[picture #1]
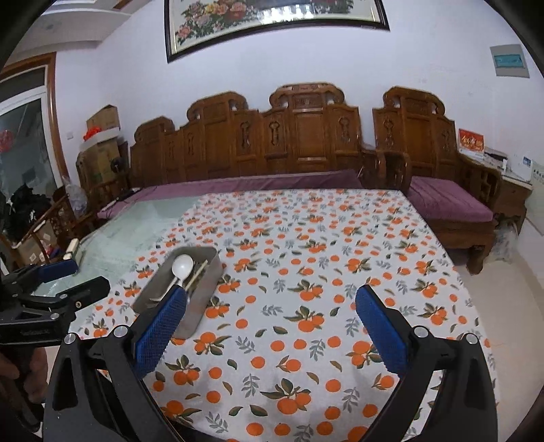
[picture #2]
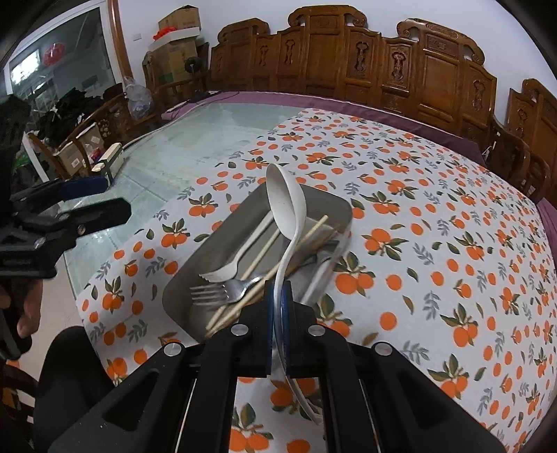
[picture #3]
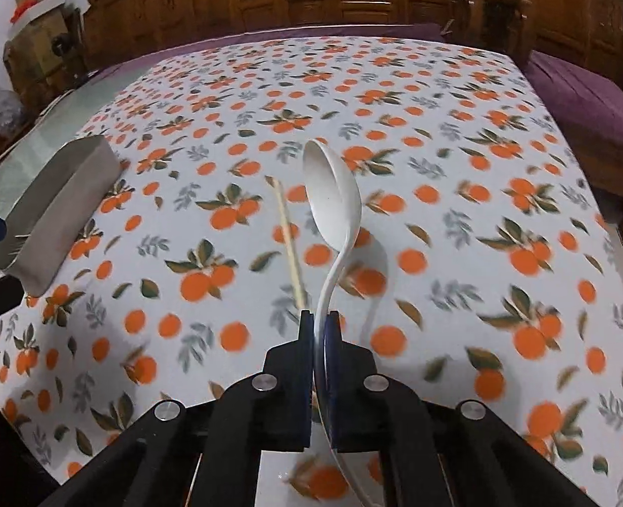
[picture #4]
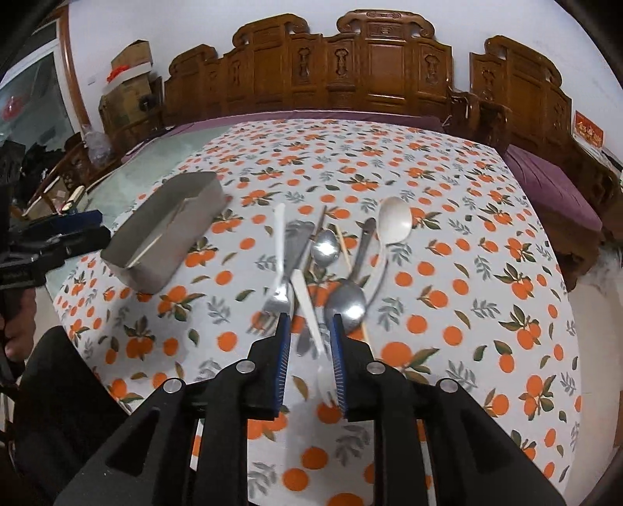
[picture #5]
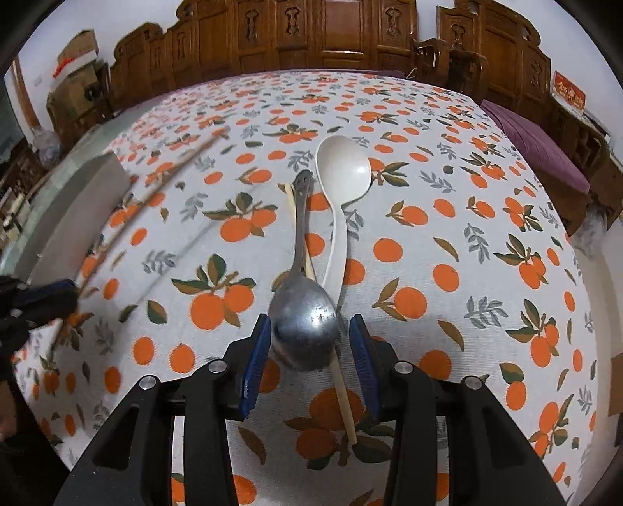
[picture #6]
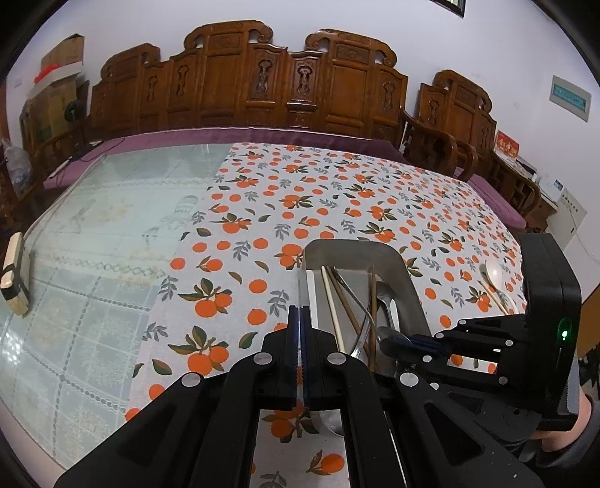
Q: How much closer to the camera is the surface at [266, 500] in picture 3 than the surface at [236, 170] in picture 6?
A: 34.4 cm
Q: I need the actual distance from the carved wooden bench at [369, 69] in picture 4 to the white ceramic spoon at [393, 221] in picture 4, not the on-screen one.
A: about 118.8 cm
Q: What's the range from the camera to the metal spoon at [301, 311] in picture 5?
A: about 11.6 cm
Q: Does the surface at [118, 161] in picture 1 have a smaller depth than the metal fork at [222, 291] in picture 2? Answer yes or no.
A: no
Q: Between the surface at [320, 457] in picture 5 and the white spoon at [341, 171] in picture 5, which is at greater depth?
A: the white spoon at [341, 171] in picture 5
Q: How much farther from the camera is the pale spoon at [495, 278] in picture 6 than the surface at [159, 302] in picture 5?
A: 17.7 cm
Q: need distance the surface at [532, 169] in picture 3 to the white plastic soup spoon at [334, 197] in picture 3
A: about 23.9 cm
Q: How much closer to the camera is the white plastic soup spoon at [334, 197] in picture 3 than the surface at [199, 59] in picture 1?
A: 105.0 cm
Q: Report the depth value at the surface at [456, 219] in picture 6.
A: about 46.6 cm
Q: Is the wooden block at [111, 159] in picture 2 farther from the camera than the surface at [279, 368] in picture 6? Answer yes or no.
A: yes
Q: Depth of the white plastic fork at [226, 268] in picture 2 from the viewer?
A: about 24.9 cm
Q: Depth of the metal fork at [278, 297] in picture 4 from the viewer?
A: about 23.9 cm
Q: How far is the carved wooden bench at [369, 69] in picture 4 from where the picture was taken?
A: about 93.1 cm
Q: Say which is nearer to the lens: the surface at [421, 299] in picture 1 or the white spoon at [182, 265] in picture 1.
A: the surface at [421, 299] in picture 1
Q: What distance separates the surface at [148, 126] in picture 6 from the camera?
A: about 103.1 cm
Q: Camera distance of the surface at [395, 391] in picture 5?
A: about 6.8 cm
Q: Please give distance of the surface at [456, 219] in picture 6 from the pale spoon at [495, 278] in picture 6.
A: about 19.4 cm
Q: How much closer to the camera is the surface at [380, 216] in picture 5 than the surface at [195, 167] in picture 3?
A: 13.6 cm
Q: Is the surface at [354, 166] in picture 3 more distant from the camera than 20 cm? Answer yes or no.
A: yes
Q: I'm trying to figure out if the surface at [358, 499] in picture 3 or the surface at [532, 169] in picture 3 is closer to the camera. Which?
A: the surface at [358, 499] in picture 3
